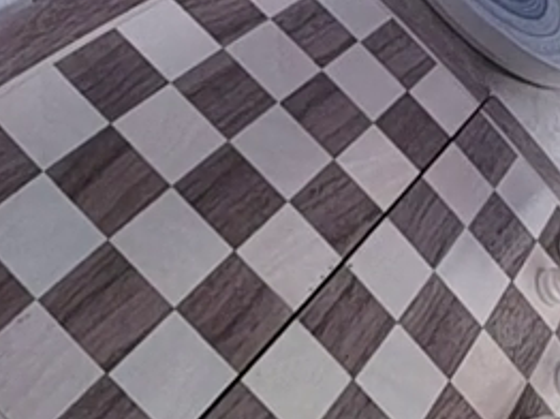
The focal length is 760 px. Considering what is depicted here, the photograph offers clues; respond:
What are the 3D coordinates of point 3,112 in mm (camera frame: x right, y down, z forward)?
(-88, -33, 231)

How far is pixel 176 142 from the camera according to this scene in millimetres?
256

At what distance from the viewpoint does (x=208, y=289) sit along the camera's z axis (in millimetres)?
236

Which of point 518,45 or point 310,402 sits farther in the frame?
point 518,45

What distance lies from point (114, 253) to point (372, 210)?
0.103 meters

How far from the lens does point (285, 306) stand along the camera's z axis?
24.7cm

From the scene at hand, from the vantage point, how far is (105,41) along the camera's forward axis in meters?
0.262

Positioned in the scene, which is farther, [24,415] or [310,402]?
[310,402]

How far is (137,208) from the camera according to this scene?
238 mm

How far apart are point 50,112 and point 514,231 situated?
7.78 inches

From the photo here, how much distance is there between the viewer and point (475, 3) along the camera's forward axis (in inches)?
15.46

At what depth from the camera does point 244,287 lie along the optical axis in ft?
0.797

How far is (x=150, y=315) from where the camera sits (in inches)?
8.79

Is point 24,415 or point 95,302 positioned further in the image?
point 95,302

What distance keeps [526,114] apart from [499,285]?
0.145m

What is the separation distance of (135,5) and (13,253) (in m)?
0.113

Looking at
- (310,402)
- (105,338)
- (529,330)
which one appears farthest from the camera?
(529,330)

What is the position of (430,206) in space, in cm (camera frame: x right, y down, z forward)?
(6.0, -0.2, 30.0)

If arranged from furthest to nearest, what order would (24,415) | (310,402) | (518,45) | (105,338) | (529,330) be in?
(518,45) → (529,330) → (310,402) → (105,338) → (24,415)

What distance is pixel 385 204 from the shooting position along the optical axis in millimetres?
288

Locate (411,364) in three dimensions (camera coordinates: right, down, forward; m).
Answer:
(0.047, 0.054, 0.261)

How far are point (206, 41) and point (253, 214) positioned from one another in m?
0.074

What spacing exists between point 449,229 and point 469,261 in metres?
0.015
